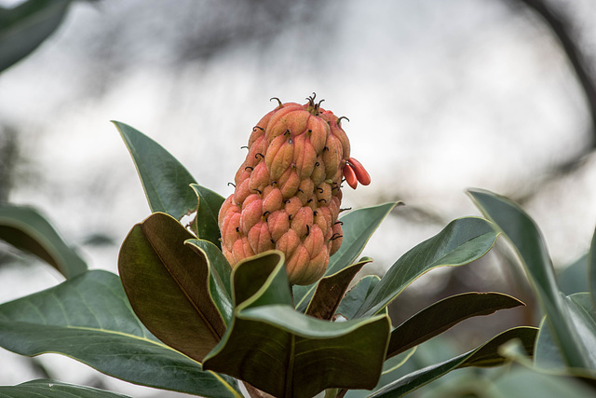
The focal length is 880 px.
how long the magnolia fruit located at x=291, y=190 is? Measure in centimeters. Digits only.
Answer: 9.4
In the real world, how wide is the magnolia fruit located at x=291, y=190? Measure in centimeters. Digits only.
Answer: 5.3
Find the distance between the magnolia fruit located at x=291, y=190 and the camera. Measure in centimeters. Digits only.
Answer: 43.7
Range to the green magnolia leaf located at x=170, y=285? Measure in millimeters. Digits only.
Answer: 438
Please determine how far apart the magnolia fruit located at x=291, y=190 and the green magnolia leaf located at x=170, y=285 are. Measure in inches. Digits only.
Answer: 3.0
